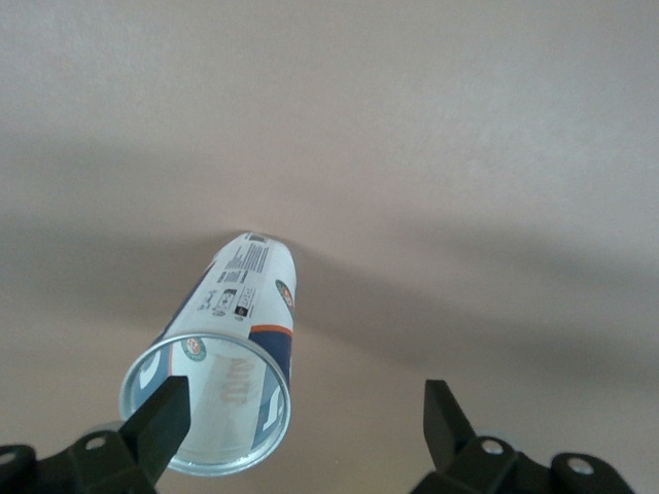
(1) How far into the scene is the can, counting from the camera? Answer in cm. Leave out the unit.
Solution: 19.5
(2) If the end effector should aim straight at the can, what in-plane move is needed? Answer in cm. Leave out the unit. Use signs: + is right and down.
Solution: -4.1, -1.6
